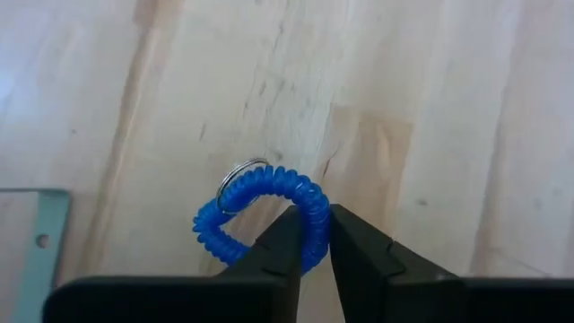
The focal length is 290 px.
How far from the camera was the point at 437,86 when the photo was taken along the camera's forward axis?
15.0 cm

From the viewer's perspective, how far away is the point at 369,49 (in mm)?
150

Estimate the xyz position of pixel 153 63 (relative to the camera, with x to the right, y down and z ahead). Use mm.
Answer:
(-69, -51, 146)

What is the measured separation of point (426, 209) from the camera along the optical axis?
14.5 centimetres

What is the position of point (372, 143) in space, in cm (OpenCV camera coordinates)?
(4.2, -1.1, 14.7)

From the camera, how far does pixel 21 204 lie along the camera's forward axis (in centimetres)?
13.9

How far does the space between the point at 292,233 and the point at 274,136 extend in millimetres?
74

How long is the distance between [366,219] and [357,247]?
0.074 meters

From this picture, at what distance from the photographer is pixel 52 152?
0.141 metres

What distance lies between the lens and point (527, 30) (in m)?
0.154

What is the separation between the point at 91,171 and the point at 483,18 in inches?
8.56

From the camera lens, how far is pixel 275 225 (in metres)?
0.085

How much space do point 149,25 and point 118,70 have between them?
28 millimetres

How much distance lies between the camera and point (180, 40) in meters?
0.147
